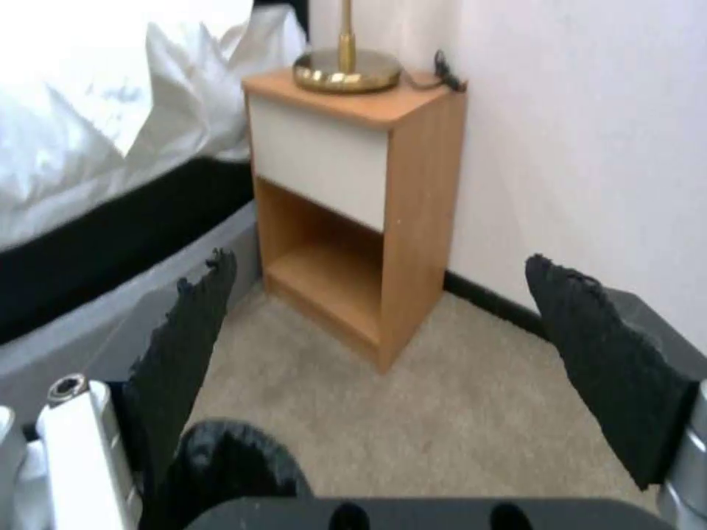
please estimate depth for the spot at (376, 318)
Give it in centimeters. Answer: about 85.1 cm
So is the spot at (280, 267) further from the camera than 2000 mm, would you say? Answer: no
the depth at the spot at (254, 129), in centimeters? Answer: about 80.8 cm
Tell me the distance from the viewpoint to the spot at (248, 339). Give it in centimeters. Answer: about 88.6 cm
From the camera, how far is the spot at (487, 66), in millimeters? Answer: about 787 mm
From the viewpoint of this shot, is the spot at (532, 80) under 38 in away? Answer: yes
